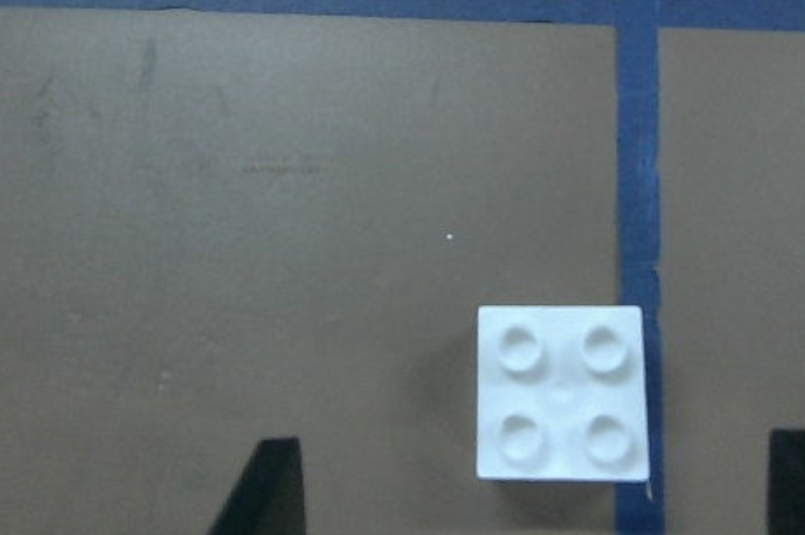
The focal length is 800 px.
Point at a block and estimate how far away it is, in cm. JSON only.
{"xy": [562, 406], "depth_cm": 15.2}
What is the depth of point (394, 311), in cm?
17.8
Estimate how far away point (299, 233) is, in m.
0.18
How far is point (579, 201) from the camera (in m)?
0.18
